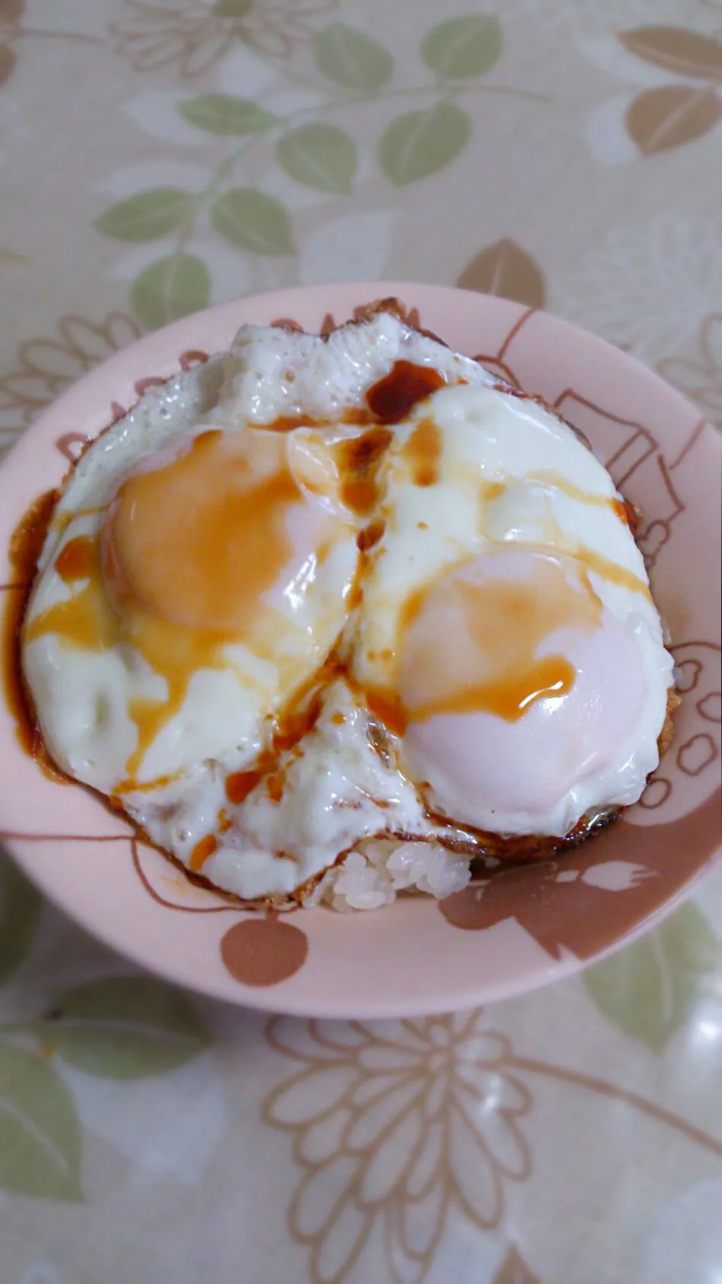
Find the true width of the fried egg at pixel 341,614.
13.0 cm
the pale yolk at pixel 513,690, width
5.0 cm
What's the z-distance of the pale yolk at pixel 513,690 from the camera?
23.2 cm
